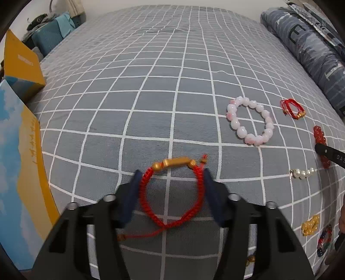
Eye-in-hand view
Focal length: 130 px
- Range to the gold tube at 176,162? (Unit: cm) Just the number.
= 11.7
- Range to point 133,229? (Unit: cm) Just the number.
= 9.3
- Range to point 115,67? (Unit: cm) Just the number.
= 20.7
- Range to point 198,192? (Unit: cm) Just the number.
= 10.8
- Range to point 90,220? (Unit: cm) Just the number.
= 5.9
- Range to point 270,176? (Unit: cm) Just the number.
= 11.1
